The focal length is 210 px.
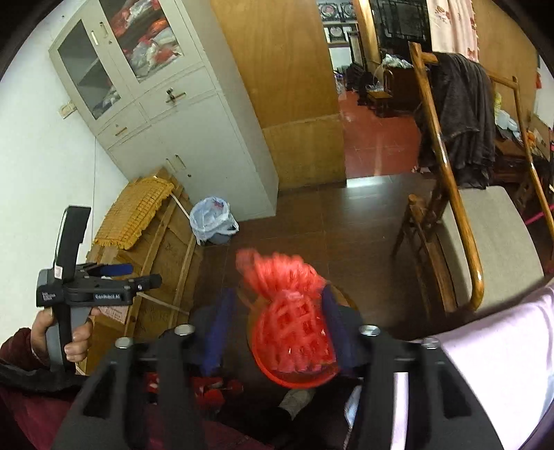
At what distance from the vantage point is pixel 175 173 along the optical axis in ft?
3.599

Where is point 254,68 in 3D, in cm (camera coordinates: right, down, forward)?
(-13.9, -94.8, 93.8)

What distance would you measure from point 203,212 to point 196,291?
49.4 cm

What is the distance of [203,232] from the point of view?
116.1 centimetres

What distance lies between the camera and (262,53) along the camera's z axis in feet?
2.821

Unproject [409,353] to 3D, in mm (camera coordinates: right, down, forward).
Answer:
(49, 44, 60)

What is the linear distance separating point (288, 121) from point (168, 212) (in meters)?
0.908

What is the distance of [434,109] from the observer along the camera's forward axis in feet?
1.238

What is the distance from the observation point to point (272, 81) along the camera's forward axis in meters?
1.010

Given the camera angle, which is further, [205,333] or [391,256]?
[391,256]

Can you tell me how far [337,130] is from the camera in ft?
4.140

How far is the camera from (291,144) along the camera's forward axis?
4.502 ft

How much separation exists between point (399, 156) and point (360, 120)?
2.940 feet

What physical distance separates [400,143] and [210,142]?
1925mm

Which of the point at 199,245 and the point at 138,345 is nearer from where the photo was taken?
the point at 138,345

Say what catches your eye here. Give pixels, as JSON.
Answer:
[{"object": "red foam fruit net", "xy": [288, 305]}]

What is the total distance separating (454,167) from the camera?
1.677 feet
